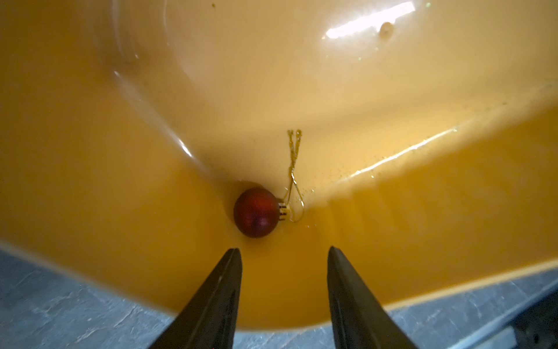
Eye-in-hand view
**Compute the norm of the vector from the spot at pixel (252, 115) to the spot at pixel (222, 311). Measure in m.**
0.085 metres.

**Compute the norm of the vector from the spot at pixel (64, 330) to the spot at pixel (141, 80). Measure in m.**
0.146 metres.

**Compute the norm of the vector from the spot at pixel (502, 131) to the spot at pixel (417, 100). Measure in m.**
0.051 metres.

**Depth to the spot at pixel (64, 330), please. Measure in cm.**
11.6 centimetres.

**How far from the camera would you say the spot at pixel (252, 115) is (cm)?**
10.8 centimetres.

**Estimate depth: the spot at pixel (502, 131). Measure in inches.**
4.4 inches.

